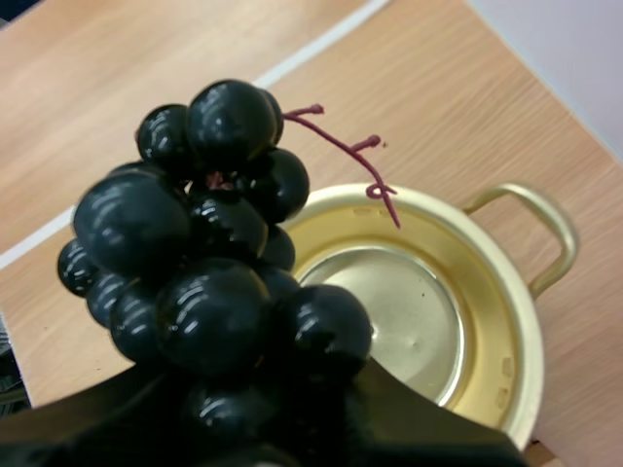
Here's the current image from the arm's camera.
the grapes near (210, 282) to the spot at (498, 134) straight line - 0.26 m.
the grapes near (210, 282) distance to camera - 0.08 m.
the spot at (573, 36) distance from the spot at (384, 216) - 0.20 m.
distance from camera to the spot at (498, 134) - 0.27 m.
the spot at (510, 426) distance to camera - 0.16 m.
the spot at (384, 216) camera distance - 0.21 m.
